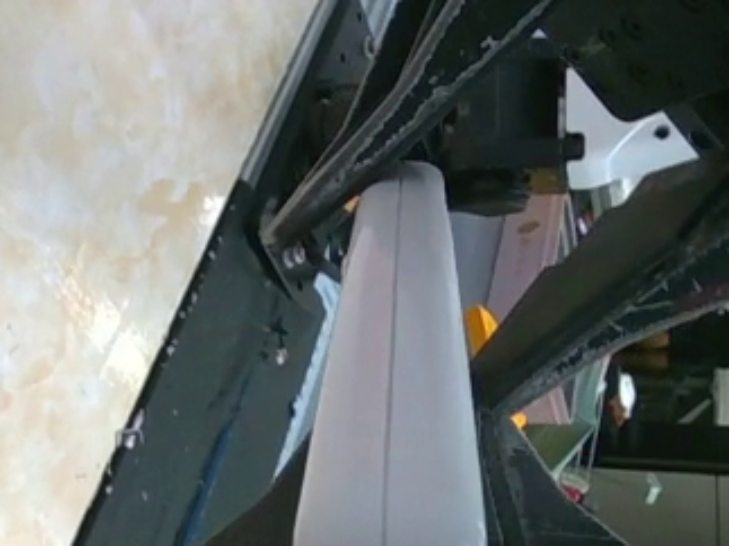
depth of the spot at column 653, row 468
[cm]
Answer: 419.4cm.
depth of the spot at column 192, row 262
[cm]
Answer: 45.2cm.
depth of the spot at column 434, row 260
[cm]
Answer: 13.8cm.
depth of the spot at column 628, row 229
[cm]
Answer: 19.4cm.
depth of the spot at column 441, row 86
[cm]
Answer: 16.9cm.
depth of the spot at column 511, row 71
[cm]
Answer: 47.9cm.
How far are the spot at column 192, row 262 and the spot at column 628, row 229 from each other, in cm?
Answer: 28.9cm.
